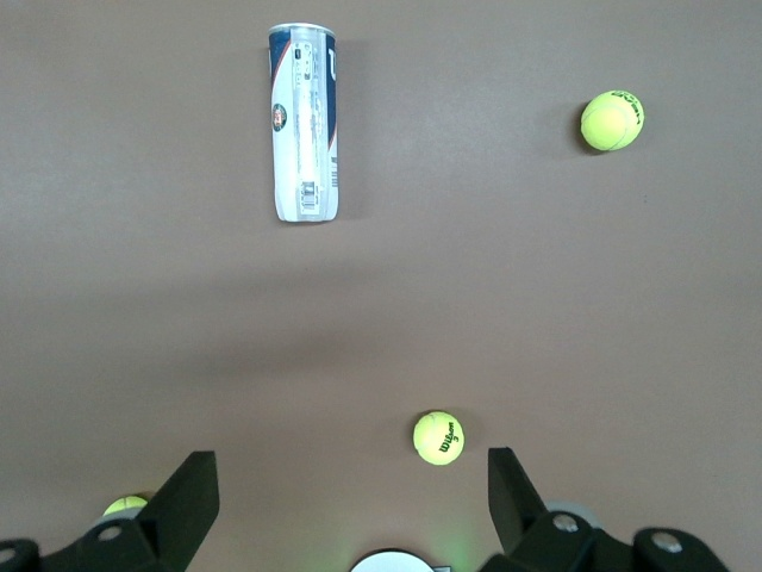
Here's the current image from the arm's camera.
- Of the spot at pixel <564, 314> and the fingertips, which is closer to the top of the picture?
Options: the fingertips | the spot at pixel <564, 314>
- the spot at pixel <564, 314>
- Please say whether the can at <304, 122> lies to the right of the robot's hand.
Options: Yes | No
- No
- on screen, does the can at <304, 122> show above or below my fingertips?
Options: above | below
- above
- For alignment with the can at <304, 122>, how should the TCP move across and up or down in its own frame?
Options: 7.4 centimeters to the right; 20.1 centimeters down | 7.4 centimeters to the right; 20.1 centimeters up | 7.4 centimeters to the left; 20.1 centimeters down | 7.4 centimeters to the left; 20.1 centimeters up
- 7.4 centimeters to the left; 20.1 centimeters up
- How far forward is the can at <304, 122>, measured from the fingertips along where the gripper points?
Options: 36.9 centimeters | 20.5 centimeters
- 36.9 centimeters
